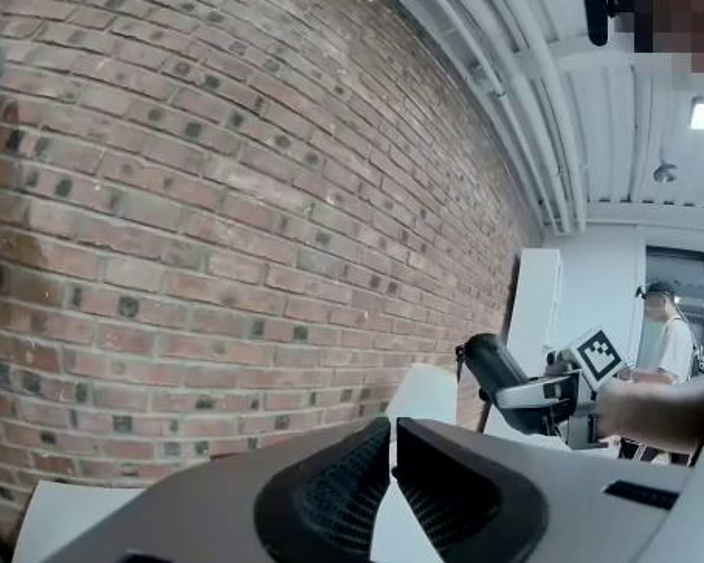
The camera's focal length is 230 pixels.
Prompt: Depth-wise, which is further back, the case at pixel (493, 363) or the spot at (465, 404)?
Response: spot at (465, 404)

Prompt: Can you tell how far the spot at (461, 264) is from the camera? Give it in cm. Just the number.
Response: 101.3

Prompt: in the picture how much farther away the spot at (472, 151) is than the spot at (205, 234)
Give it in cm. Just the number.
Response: 60.2

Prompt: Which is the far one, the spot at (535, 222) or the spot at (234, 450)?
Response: spot at (535, 222)

